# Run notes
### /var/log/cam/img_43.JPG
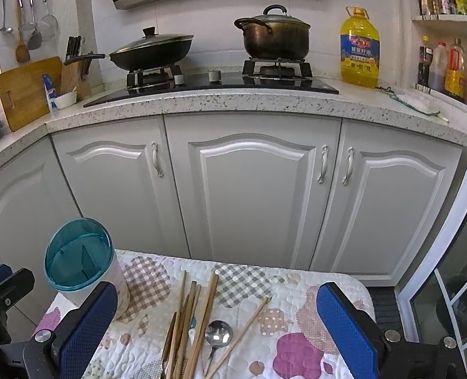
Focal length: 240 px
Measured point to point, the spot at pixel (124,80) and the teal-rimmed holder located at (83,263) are 106.9 centimeters apart.
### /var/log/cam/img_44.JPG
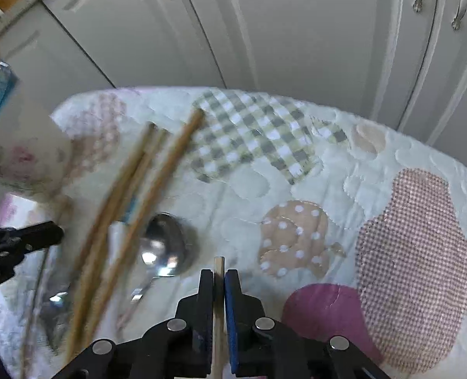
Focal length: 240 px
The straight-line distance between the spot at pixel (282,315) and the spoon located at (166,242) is 8.1 centimeters.
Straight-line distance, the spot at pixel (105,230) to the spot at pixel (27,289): 14.3 centimeters.
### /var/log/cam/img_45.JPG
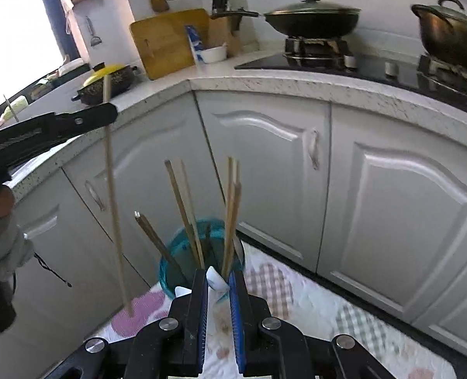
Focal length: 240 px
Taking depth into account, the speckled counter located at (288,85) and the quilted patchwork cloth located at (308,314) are 45.2 centimeters apart.
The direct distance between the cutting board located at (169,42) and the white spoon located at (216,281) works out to 104.3 centimeters.
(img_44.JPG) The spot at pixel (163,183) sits 17.6 centimeters from the camera.
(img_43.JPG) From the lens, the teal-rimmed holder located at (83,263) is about 31.9 centimeters away.
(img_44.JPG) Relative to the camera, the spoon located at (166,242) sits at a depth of 13.8 centimeters.
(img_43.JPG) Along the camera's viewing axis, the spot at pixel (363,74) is 79.2 centimeters out.
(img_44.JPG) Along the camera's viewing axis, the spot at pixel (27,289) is 16.9 centimeters out.
